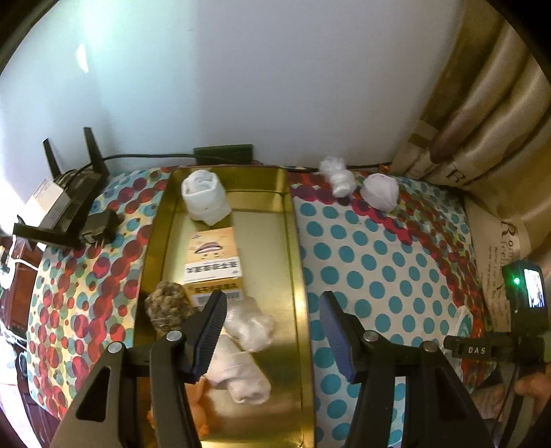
The distance between the lens and the spot at (311, 63) is 0.21 m.
The spot at (311, 63) and the spot at (162, 174) sit about 0.29 m from each other.
The spot at (213, 401) is at a depth of 0.16 m.
The camera's distance to the spot at (248, 312) comes out to 0.19 m.
The spot at (267, 388) has a depth from the camera of 0.15 m.
In this image, the depth of the spot at (157, 191) is roughly 0.29 m.
Checking the spot at (166, 110) against the spot at (162, 174), the farther from the camera turns out to be the spot at (162, 174).
